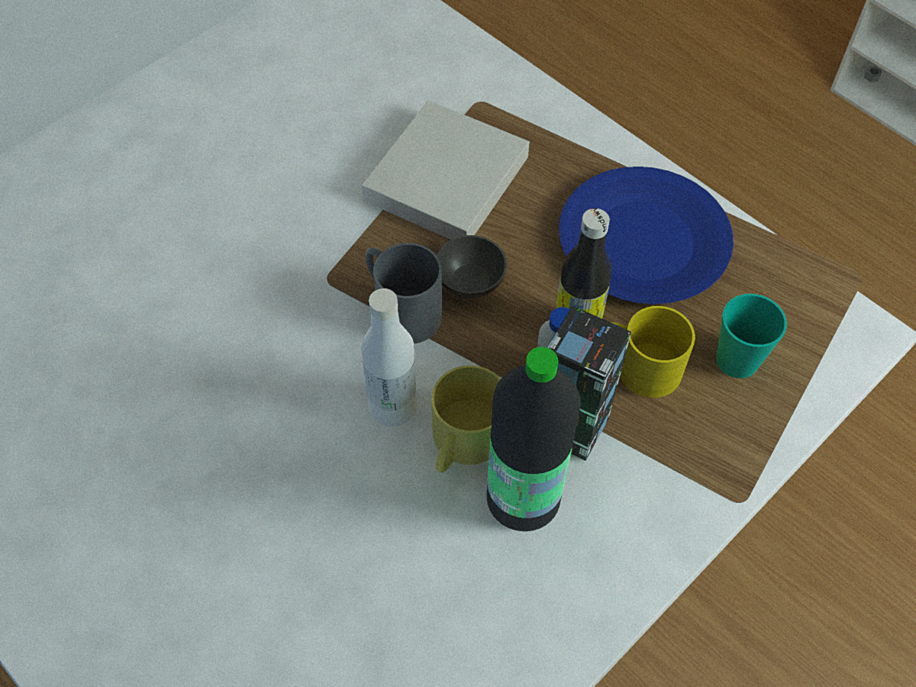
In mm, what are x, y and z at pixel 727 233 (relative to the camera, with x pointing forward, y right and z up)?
(1471, 366, 150)

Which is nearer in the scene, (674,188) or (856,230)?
(674,188)

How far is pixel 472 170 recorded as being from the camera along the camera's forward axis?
1508 millimetres

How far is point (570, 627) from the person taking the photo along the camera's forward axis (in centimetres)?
120.0

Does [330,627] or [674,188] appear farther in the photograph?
[674,188]

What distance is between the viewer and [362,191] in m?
1.504

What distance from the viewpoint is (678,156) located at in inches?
110.00

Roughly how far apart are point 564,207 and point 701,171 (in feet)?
4.541

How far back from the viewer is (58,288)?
1441mm

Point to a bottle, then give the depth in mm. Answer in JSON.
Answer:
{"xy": [388, 362], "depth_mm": 1211}

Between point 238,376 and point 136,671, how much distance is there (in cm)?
37.7

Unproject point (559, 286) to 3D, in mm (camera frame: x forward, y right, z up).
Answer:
(1319, 124, 69)

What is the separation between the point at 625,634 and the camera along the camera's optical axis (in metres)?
1.197

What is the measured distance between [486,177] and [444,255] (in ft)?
0.463

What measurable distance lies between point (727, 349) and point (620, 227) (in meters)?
0.260

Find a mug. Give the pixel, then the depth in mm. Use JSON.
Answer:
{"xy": [465, 411], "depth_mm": 1340}

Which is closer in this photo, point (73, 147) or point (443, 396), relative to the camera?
point (443, 396)

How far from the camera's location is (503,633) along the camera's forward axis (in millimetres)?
1197

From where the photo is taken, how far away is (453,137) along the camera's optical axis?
1541 millimetres
